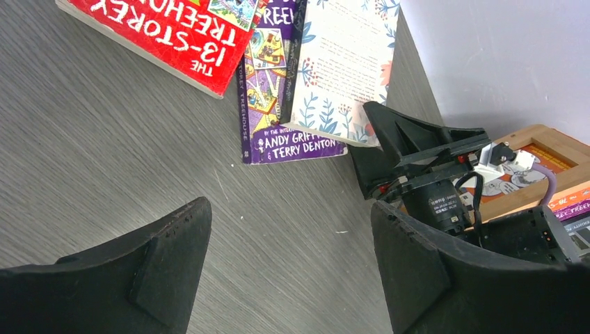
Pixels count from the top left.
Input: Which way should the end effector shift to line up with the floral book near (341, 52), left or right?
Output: Right, judging by the image.
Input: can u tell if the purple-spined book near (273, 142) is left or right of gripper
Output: For the purple-spined book near (273, 142), it's left.
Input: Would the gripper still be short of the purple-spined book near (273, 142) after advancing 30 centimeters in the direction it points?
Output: No
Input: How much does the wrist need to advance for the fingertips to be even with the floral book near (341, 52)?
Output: Something like 0.222 meters.
